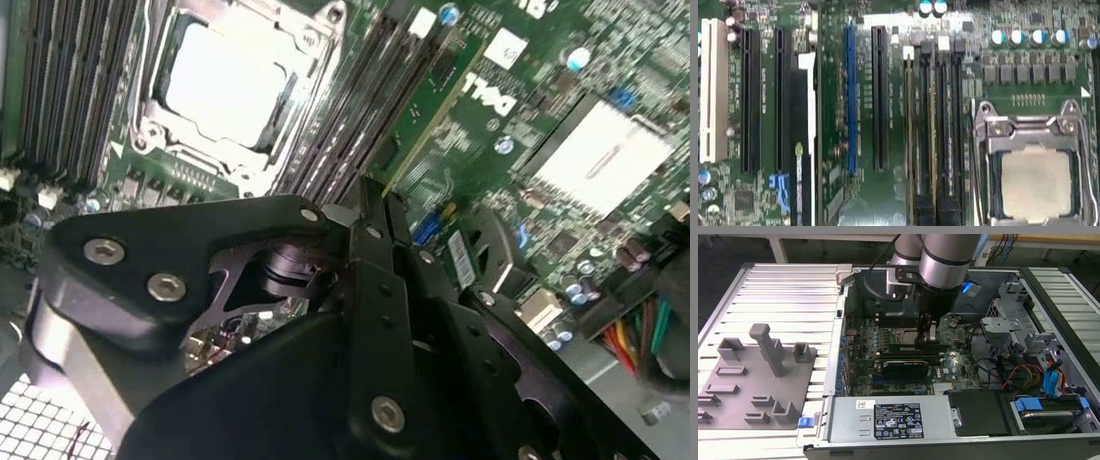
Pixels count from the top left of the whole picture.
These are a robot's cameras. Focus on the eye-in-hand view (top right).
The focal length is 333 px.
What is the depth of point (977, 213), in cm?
20.8
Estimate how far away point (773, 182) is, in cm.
19.3
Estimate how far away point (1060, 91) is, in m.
0.216
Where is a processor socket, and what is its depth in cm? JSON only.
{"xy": [1032, 183], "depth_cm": 20.5}
